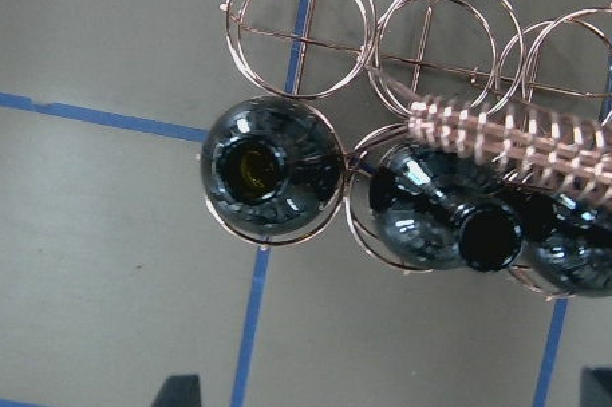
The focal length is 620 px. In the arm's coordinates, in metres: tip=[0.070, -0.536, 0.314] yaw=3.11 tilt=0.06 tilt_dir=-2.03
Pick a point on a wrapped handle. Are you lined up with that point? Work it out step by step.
Wrapped handle: pixel (579, 149)
Going straight down, the gripper lands at: (348, 215)
Offset right in the picture ≈ 0.047 m
Offset up in the picture ≈ 0.060 m
Picture right, in the arm's axes = (cos(yaw), sin(yaw)) = (cos(3.11), sin(3.11)) = (-1.000, 0.032)
Picture up, in the arm's axes = (-sin(yaw), cos(yaw)) = (-0.032, -1.000)
Move = offset right × picture right + offset up × picture up = 0.047 × (-1.000, 0.032) + 0.060 × (-0.032, -1.000) = (-0.049, -0.058) m
Goal = tip + move = (0.070, -0.536) + (-0.049, -0.058) = (0.021, -0.594) m
Distance to move = √((-0.049)² + (-0.058)²) = 0.076 m
Lined up (within 0.02 m)? 0.076 ≥ 0.02, so no
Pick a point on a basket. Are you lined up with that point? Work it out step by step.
Basket: pixel (304, 40)
Going straight down, the gripper lands at: (348, 215)
Offset right in the picture ≈ -0.031 m
Offset up in the picture ≈ 0.132 m
Picture right, in the arm's axes = (cos(yaw), sin(yaw)) = (cos(3.11), sin(3.11)) = (-1.000, 0.032)
Picture up, in the arm's axes = (-sin(yaw), cos(yaw)) = (-0.032, -1.000)
Move = offset right × picture right + offset up × picture up = -0.031 × (-1.000, 0.032) + 0.132 × (-0.032, -1.000) = (0.027, -0.133) m
Goal = tip + move = (0.070, -0.536) + (0.027, -0.133) = (0.097, -0.669) m
Distance to move = √(0.027² + (-0.133)²) = 0.136 m
Lined up (within 0.02 m)? 0.136 ≥ 0.02, so no
